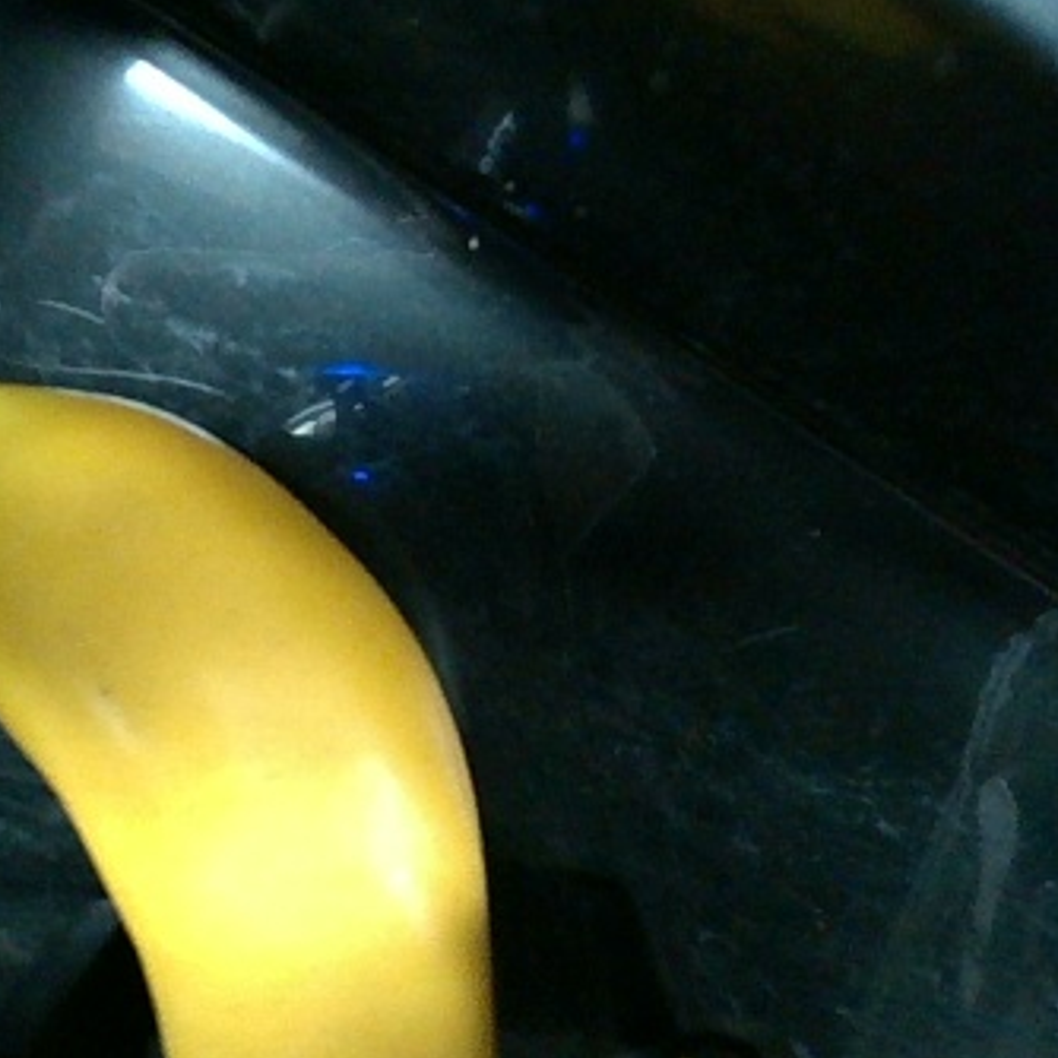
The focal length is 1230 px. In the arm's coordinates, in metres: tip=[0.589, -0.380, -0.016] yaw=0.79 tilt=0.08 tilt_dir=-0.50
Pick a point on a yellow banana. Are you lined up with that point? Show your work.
Yellow banana: at (223, 796)
Spot straight below the gripper: (360, 952)
Error right in the image ≈ -0.010 m
Error up in the image ≈ 0.039 m
Image right, in the arm's axes = (cos(yaw), sin(yaw)) = (cos(0.79), sin(0.79)) = (0.704, 0.710)
Image up, in the arm's axes = (-sin(yaw), cos(yaw)) = (-0.710, 0.704)
Move = error right · image right + error up · image up = -0.010 · (0.704, 0.710) + 0.039 · (-0.710, 0.704) = (-0.035, 0.020) m
New position = tip + move = (0.589, -0.380) + (-0.035, 0.020) = (0.554, -0.360) m
Distance to move = √((-0.035)² + 0.020²) = 0.040 m
Lined up (within 0.02 m)? 0.040 ≥ 0.02, so no
